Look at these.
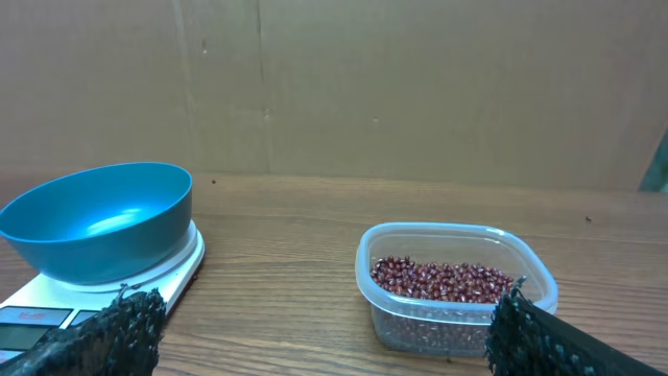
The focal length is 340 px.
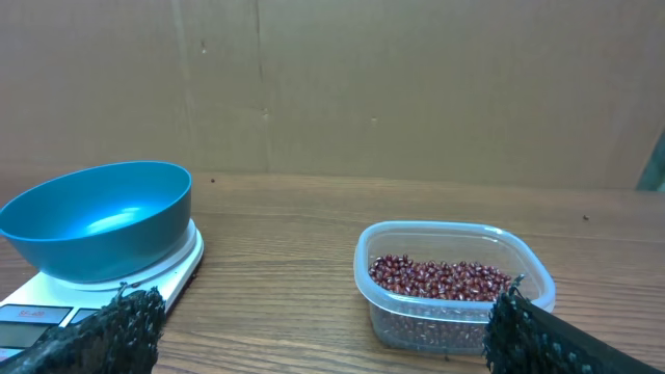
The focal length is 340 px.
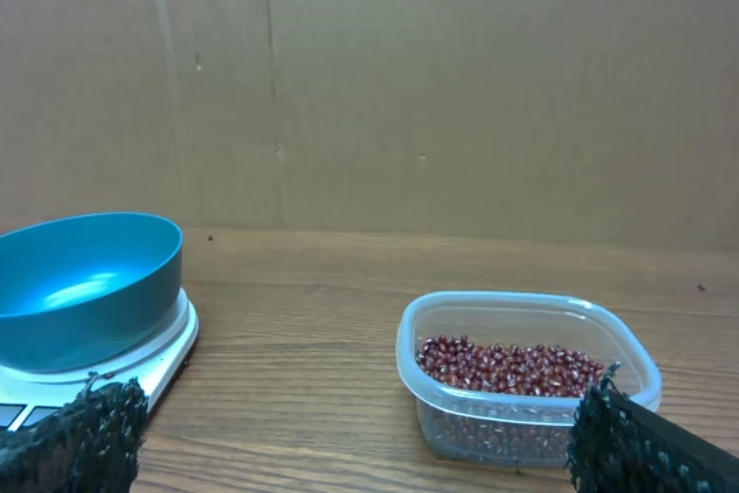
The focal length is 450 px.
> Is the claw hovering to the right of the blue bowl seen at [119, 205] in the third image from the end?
Yes
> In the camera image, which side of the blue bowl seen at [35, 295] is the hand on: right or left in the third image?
Right
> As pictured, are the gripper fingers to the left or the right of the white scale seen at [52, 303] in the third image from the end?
Right
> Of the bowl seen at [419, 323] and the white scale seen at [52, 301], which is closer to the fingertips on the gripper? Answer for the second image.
The bowl
